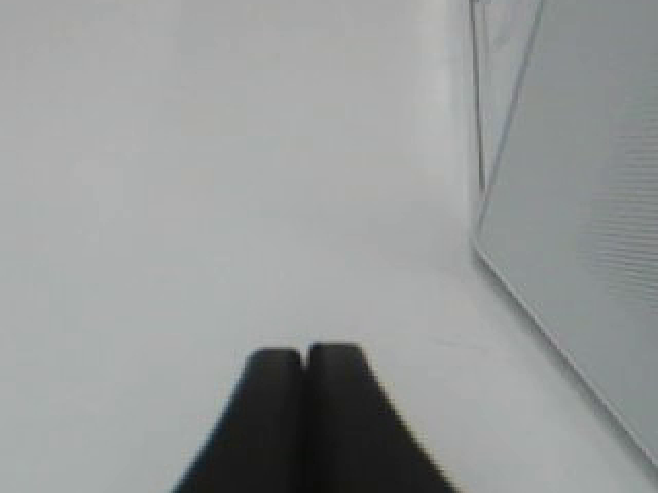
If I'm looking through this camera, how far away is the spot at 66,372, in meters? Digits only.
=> 0.366
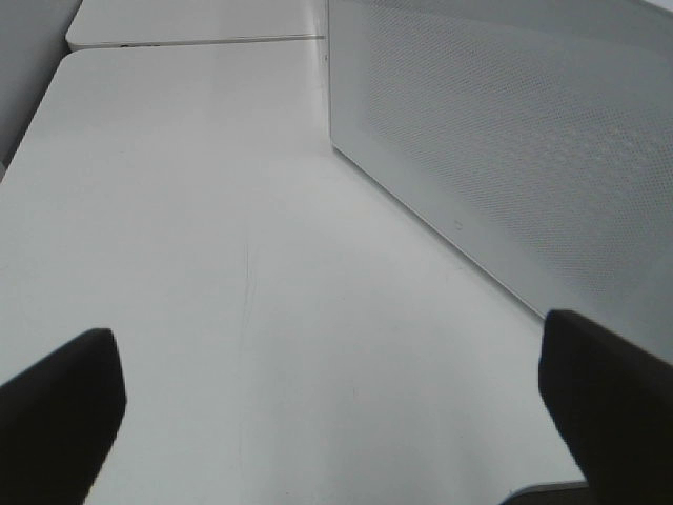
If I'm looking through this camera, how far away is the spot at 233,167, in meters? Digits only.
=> 0.539
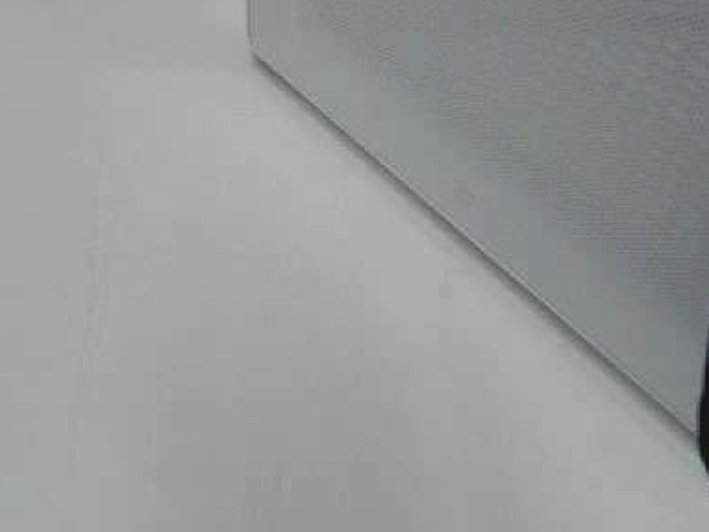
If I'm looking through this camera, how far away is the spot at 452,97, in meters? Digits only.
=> 0.415
